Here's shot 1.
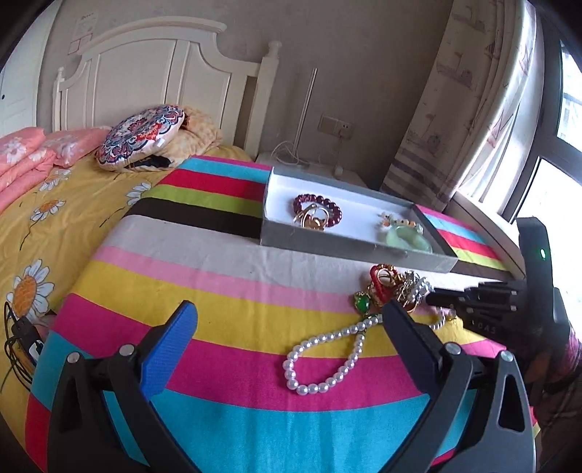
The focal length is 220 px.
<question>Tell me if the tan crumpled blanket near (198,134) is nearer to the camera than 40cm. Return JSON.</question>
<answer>{"result": false}</answer>
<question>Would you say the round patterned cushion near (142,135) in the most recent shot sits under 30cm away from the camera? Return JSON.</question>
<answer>{"result": false}</answer>
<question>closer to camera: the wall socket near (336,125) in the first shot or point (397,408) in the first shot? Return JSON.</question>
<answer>{"result": "point (397,408) in the first shot"}</answer>
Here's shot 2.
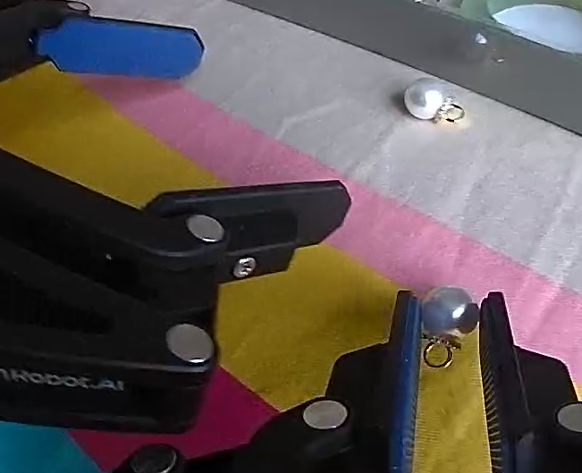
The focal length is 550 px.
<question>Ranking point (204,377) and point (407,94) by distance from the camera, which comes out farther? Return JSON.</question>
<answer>{"result": "point (407,94)"}</answer>
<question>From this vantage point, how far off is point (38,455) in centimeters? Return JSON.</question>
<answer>{"result_cm": 13.6}</answer>
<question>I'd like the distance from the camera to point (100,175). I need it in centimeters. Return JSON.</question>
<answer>{"result_cm": 19.1}</answer>
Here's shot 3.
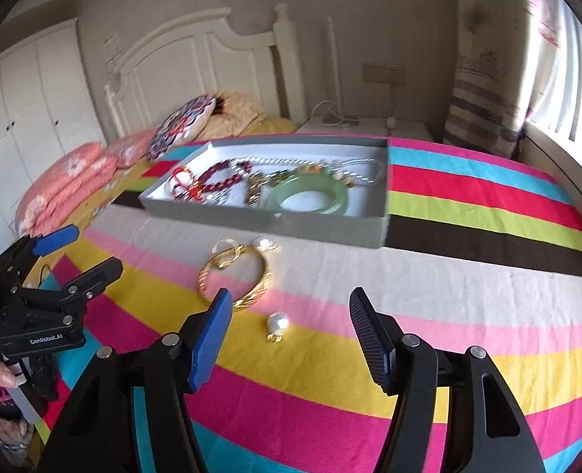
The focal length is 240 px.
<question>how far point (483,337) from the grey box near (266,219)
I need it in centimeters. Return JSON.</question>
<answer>{"result_cm": 19.8}</answer>
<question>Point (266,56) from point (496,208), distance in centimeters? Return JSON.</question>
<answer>{"result_cm": 104.2}</answer>
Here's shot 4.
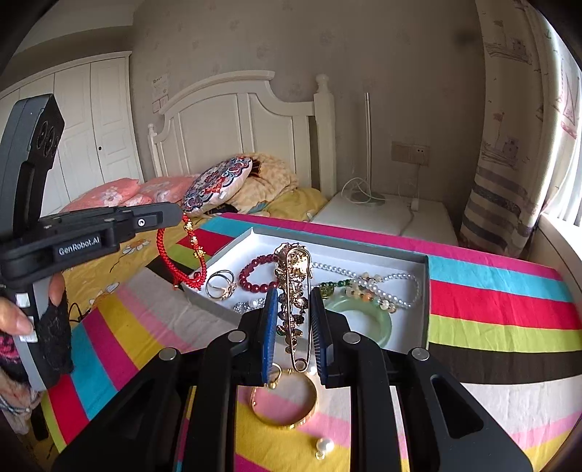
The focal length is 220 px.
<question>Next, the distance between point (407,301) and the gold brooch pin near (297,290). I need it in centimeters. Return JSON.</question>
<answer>{"result_cm": 19.2}</answer>
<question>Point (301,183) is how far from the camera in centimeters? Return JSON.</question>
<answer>{"result_cm": 111.9}</answer>
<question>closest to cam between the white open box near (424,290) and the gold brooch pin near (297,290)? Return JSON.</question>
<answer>{"result": "gold brooch pin"}</answer>
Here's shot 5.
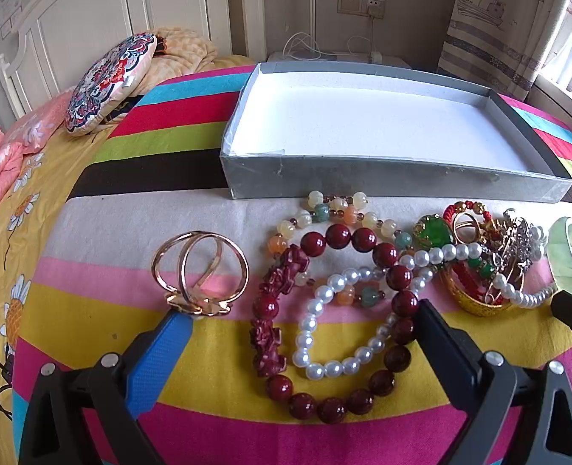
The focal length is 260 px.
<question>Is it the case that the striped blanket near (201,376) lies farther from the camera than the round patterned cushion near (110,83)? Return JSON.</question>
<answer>{"result": false}</answer>
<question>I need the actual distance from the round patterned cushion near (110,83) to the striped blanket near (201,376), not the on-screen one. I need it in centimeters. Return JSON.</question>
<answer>{"result_cm": 70.1}</answer>
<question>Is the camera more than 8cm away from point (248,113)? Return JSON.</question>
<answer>{"result": true}</answer>
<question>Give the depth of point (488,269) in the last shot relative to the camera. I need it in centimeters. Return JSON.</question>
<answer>{"result_cm": 10.1}</answer>
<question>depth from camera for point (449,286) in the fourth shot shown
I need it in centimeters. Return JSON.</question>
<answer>{"result_cm": 25.5}</answer>
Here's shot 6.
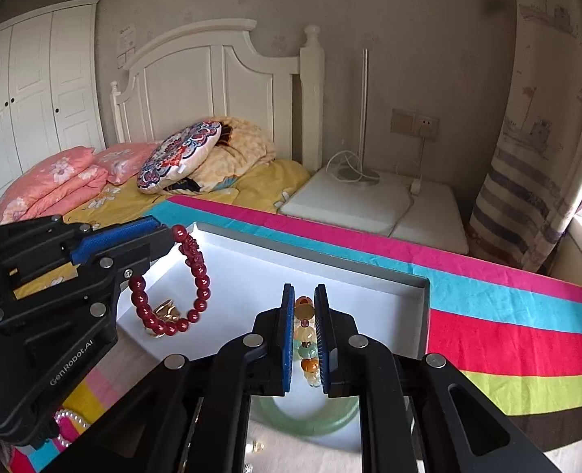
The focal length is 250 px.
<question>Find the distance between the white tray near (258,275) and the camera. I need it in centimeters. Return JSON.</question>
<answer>{"result_cm": 27.2}</answer>
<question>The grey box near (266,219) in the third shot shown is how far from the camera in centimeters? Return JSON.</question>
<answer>{"result_cm": 20.7}</answer>
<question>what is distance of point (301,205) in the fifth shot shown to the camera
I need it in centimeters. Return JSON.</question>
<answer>{"result_cm": 15.4}</answer>
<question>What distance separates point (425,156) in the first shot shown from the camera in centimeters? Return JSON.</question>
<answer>{"result_cm": 74.9}</answer>
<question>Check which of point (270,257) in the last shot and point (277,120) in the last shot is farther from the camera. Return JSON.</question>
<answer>{"result": "point (277,120) in the last shot"}</answer>
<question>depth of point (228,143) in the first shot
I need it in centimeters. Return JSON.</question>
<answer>{"result_cm": 99.3}</answer>
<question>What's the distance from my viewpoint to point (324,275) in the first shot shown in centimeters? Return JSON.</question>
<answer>{"result_cm": 22.8}</answer>
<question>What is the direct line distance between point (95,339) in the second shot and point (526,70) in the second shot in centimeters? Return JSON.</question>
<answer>{"result_cm": 14.4}</answer>
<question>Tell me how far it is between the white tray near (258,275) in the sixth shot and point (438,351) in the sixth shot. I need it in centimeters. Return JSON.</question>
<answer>{"result_cm": 20.1}</answer>
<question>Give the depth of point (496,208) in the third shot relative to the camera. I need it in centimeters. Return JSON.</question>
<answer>{"result_cm": 19.8}</answer>
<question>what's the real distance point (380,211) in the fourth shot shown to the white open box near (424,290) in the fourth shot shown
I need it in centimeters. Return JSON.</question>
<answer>{"result_cm": 61.3}</answer>
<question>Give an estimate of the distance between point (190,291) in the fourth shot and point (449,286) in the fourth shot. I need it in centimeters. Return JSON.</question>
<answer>{"result_cm": 35.0}</answer>
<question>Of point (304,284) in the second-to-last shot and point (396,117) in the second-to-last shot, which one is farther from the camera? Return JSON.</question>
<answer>{"result": "point (396,117) in the second-to-last shot"}</answer>
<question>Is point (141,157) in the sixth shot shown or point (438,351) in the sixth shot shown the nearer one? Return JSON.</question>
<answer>{"result": "point (438,351) in the sixth shot shown"}</answer>
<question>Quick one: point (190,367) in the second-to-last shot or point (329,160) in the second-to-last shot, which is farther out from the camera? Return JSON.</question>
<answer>{"result": "point (329,160) in the second-to-last shot"}</answer>
